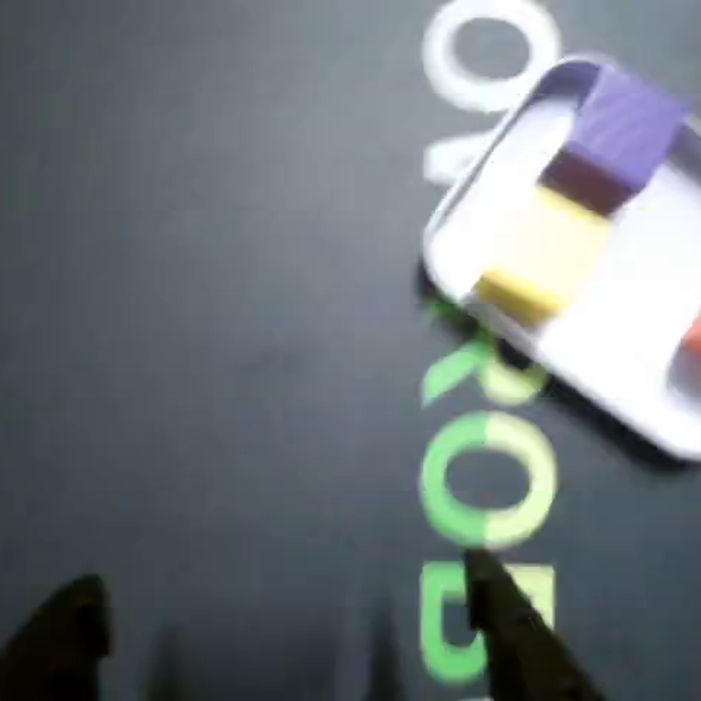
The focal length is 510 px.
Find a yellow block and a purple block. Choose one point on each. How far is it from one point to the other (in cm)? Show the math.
Yellow block: pixel (548, 247), depth ≈ 14.5 cm
Purple block: pixel (628, 120), depth ≈ 14.6 cm
Offset in the image plane ≈ 4.4 cm
Depth offset = 14.6 - 14.5 = 0.1 cm
Straight-line distance = √(offset in the image plane² + depth offset²) = √(4.4² + 0.1²) = 4.4 cm
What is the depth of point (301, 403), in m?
0.167
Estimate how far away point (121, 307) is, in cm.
16.4
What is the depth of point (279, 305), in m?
0.169
